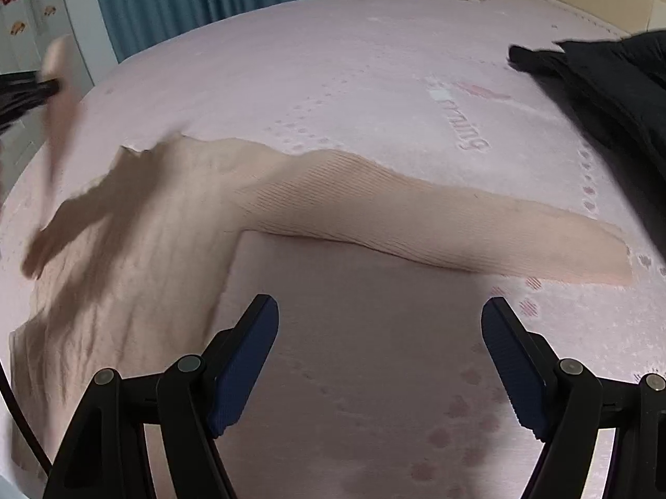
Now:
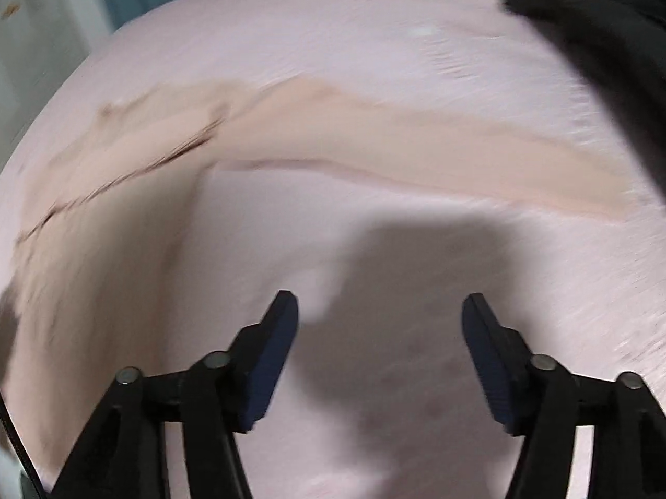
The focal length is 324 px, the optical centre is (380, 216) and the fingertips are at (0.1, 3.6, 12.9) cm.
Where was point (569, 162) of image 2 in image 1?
[579, 232]
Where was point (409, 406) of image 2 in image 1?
[413, 438]
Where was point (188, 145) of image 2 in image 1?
[216, 210]
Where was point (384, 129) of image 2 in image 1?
[410, 205]
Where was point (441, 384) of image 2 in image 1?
[445, 421]
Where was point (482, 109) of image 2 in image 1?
[499, 182]
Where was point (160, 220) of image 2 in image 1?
[192, 285]
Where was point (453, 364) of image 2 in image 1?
[457, 404]
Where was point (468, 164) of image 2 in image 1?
[489, 240]
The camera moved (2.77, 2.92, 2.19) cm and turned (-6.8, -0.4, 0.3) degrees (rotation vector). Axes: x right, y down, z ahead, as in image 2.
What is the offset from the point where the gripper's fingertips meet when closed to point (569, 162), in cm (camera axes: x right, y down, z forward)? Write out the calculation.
Match in image 1: (579, 232)
Lens distortion: too large to triangulate
Depth ≈ 23.7 cm
Right of the camera ≈ 16.0 cm
Down from the camera ≈ -4.6 cm
Offset = (right, down, depth) - fingertips = (16.0, -4.6, 23.7) - (0.1, 3.6, 12.9) = (15.9, -8.2, 10.8) cm
Between the fingers? no
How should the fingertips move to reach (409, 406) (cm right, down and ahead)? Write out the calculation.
Match in image 1: (413, 438)
Lens distortion: too large to triangulate
Depth ≈ 14.4 cm
Right of the camera ≈ 1.5 cm
Down from the camera ≈ 9.7 cm
Offset = (right, down, depth) - fingertips = (1.5, 9.7, 14.4) - (0.1, 3.6, 12.9) = (1.4, 6.1, 1.5) cm
Between the fingers? no
